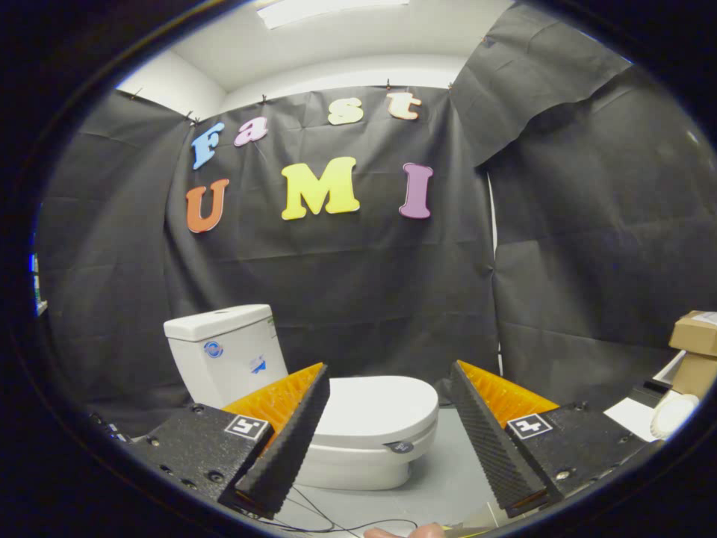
From the viewpoint, the spot at pixel (352,150) is farther than the spot at pixel (529,300) by approximately 372 millimetres.
The 3D distance between the spot at pixel (308,191) and the spot at pixel (458,226) comes to 765 millimetres.
The real-world distance between the spot at pixel (344,205) and the spot at pixel (333,156) is approximately 332 millimetres.
The z-distance from the camera to the spot at pixel (324,342) is 1200 millimetres.
